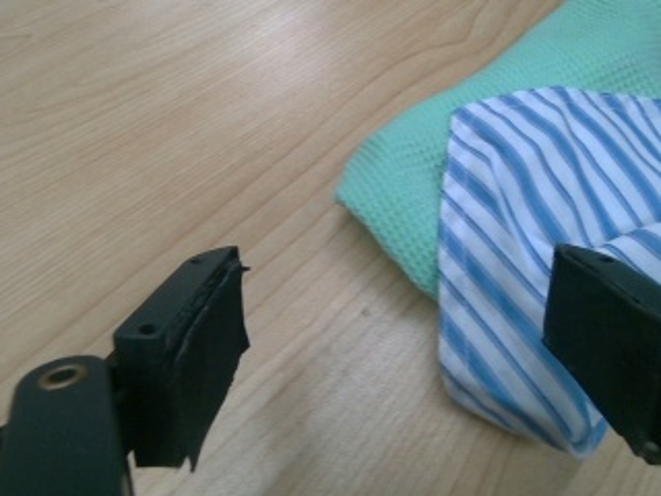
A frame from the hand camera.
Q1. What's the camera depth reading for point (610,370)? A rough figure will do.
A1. 8 cm

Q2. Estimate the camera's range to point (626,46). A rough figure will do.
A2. 15 cm

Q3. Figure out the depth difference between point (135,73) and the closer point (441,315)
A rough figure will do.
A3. 8 cm

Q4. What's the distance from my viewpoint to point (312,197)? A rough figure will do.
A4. 17 cm

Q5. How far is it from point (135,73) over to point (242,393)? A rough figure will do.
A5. 16 cm

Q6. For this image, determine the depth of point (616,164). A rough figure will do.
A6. 13 cm

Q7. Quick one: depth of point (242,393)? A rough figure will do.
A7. 13 cm

